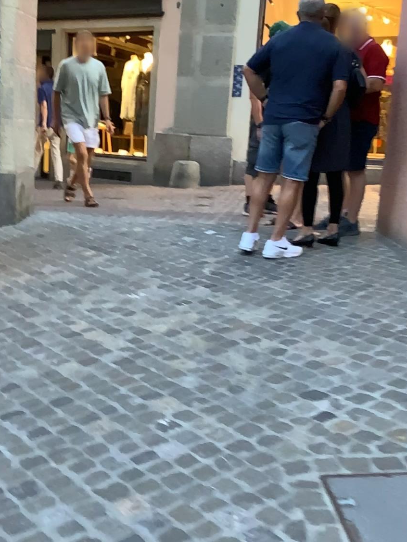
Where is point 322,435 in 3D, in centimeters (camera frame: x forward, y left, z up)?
(270, -41, -57)

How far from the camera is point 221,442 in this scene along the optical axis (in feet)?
8.75

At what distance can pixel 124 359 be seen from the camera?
137 inches

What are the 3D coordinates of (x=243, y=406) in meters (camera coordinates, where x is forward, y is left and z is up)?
(2.96, -0.15, -0.52)

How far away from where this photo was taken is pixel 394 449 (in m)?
2.59

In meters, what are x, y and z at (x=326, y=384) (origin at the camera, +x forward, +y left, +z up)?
(3.14, -0.49, -0.46)

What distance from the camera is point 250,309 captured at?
4.14m

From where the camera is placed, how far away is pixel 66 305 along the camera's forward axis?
4341 millimetres

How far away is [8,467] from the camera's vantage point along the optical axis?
2.51 metres

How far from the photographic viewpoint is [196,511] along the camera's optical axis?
2.24 m

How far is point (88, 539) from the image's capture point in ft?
6.90

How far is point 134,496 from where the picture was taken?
7.63ft
